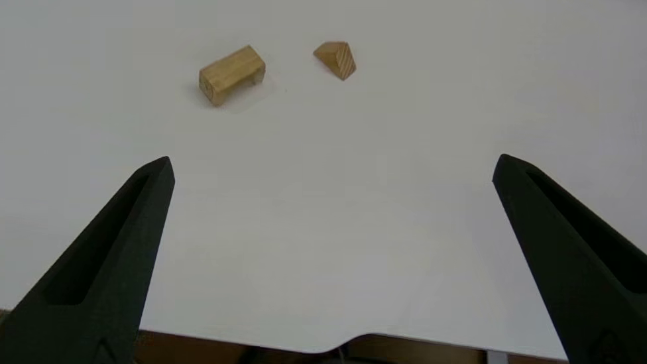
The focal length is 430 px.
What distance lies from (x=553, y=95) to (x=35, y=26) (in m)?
0.595

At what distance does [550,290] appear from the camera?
0.100 meters

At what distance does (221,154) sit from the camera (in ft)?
1.336

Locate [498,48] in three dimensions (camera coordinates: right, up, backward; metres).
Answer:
(0.224, 0.173, -0.560)

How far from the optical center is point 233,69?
16.10 inches

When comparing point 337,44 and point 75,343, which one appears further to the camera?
point 337,44

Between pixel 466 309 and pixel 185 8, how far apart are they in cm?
42.4

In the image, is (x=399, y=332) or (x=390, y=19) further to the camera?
(x=390, y=19)

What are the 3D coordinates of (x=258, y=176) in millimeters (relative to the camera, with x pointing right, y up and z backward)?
(-63, 5, -410)

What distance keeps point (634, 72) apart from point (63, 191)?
0.729m

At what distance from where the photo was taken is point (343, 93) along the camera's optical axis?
1.543 feet

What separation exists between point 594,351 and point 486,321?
37.0 cm

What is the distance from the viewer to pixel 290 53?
470 millimetres

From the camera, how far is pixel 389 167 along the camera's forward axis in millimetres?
453

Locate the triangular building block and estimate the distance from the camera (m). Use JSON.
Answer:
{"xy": [336, 58], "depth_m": 0.466}

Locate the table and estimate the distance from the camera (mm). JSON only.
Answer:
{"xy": [303, 221], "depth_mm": 407}

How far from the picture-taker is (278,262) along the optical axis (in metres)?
0.387

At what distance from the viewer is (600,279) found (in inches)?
3.30

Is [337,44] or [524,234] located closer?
[524,234]

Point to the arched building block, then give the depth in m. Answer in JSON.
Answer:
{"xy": [231, 73], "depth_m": 0.407}
